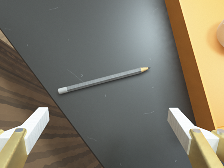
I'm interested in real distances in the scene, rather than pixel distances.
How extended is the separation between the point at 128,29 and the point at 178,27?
6.6cm

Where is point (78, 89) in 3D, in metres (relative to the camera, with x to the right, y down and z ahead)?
(-0.043, 0.007, 0.235)

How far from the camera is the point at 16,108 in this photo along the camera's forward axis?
1.042ft

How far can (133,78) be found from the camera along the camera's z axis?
23.0 centimetres

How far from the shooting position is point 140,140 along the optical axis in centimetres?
21.0

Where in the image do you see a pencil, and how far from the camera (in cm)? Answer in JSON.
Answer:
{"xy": [102, 80], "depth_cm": 22.7}

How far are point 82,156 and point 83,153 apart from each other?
0.025 metres

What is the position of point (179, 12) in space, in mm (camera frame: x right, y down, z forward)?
(75, -79, 204)

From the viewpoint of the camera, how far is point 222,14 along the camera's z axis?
0.775ft

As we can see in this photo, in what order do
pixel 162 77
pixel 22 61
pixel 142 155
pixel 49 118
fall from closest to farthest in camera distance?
pixel 142 155
pixel 162 77
pixel 49 118
pixel 22 61

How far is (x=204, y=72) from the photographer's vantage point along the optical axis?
21.9cm

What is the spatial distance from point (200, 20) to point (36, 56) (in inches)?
8.80

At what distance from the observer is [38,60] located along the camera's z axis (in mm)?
252

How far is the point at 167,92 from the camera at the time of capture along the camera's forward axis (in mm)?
221

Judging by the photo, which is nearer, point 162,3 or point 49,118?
point 162,3

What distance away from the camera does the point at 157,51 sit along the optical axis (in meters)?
0.236

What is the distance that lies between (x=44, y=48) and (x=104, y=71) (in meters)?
0.092

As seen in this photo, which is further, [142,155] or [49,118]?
[49,118]
